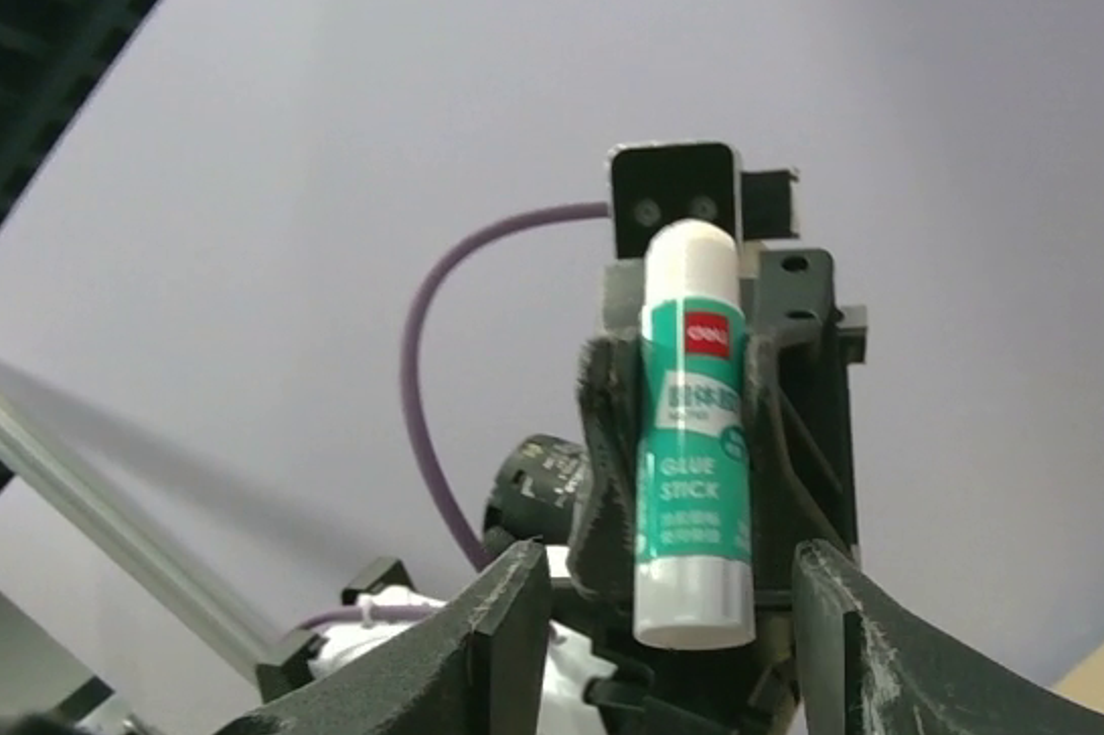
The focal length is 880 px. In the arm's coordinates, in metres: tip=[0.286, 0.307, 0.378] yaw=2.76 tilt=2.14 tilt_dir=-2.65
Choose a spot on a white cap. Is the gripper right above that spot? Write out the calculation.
White cap: at (691, 252)
Spot straight below the gripper: (669, 620)
Error right in the picture: about 0.050 m
Error up in the picture: about 0.012 m
Picture right, in the arm's axes = (cos(yaw), sin(yaw)) = (cos(2.76), sin(2.76)) = (-0.928, 0.372)
Picture up, in the arm's axes = (-sin(yaw), cos(yaw)) = (-0.372, -0.928)
Move = error right * picture right + error up * picture up = 0.050 * (-0.928, 0.372) + 0.012 * (-0.372, -0.928) = (-0.051, 0.007) m
Target = tip + move = (0.286, 0.307) + (-0.051, 0.007) = (0.235, 0.314) m
Distance to move = sqrt((-0.051)^2 + 0.007^2) = 0.051 m
Lined up (within 0.02 m)? 0.051 >= 0.02, so no
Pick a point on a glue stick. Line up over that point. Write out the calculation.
Glue stick: at (691, 472)
Spot straight below the gripper: (669, 620)
Error right in the picture: about 0.019 m
Error up in the picture: about -0.007 m, ignoring height (the point only appears above the landing spot because of the viewpoint)
Picture right, in the arm's axes = (cos(yaw), sin(yaw)) = (cos(2.76), sin(2.76)) = (-0.928, 0.372)
Picture up, in the arm's axes = (-sin(yaw), cos(yaw)) = (-0.372, -0.928)
Move = error right * picture right + error up * picture up = 0.019 * (-0.928, 0.372) + (-0.007) * (-0.372, -0.928) = (-0.015, 0.014) m
Target = tip + move = (0.286, 0.307) + (-0.015, 0.014) = (0.271, 0.321) m
Distance to move = sqrt((-0.015)^2 + 0.014^2) = 0.021 m
Lined up to begin with (within 0.02 m)? 0.021 >= 0.02, so no
